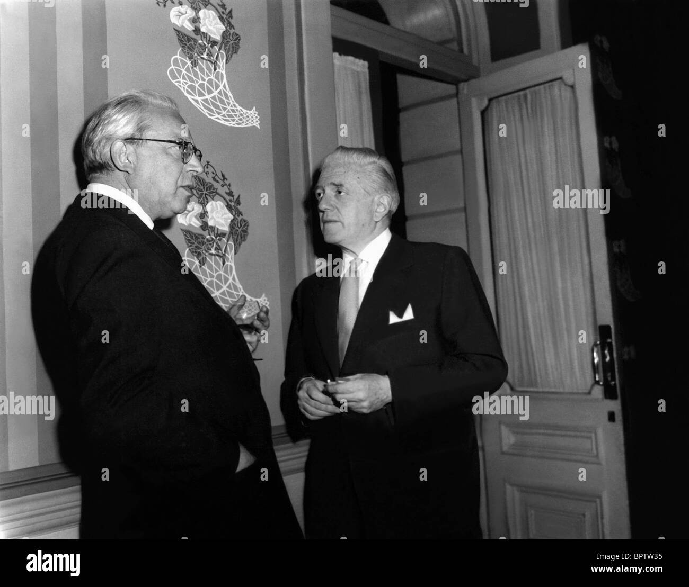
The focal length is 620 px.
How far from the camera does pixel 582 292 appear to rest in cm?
279

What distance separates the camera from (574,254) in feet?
9.26

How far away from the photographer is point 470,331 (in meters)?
1.73

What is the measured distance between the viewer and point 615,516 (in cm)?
260

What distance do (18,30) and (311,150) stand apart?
98 centimetres

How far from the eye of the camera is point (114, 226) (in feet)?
4.29

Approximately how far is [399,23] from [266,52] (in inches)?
57.0

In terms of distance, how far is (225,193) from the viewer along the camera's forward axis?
2.00 m

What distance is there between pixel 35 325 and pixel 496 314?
2.20 m

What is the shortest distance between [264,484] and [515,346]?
6.05ft

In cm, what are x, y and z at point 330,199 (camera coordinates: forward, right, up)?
(187, -4, 29)

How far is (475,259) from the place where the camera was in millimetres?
3164

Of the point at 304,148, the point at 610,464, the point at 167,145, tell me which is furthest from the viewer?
the point at 610,464

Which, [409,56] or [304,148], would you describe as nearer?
[304,148]

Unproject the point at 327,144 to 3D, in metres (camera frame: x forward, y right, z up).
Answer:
(2.28, -0.06, 0.55)

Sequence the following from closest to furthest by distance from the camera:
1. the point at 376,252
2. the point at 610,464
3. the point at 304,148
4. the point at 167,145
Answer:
1. the point at 167,145
2. the point at 376,252
3. the point at 304,148
4. the point at 610,464

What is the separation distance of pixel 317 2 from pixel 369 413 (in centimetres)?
154

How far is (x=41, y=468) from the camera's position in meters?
1.51

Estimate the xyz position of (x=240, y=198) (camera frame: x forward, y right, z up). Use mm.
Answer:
(2043, -344, 315)

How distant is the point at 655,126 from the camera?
271 centimetres

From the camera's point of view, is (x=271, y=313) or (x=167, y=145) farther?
(x=271, y=313)

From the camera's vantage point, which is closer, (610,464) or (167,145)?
(167,145)

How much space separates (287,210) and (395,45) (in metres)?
1.15
